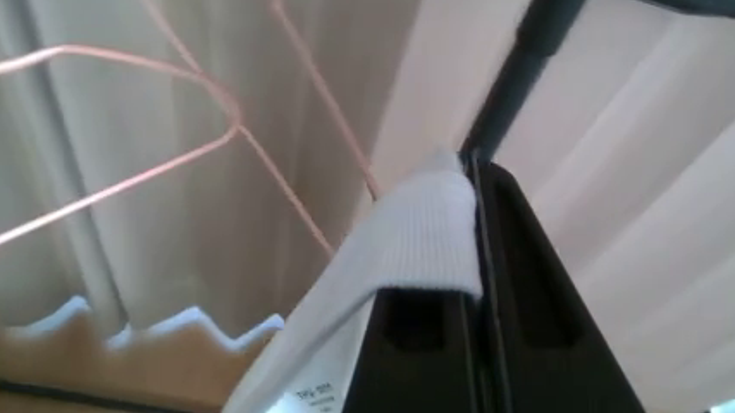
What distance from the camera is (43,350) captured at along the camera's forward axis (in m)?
1.14

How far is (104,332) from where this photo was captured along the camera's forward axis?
117.6 centimetres

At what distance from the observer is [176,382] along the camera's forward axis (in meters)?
1.16

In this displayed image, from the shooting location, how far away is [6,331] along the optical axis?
1.14m

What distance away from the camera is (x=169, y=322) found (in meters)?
1.22

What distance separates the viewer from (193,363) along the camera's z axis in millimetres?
1182

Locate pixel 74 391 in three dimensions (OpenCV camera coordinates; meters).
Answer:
(-0.552, 0.351, 1.108)

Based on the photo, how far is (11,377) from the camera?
43.28 inches

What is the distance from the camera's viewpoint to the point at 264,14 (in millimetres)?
593

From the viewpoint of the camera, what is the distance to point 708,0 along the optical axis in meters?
0.21
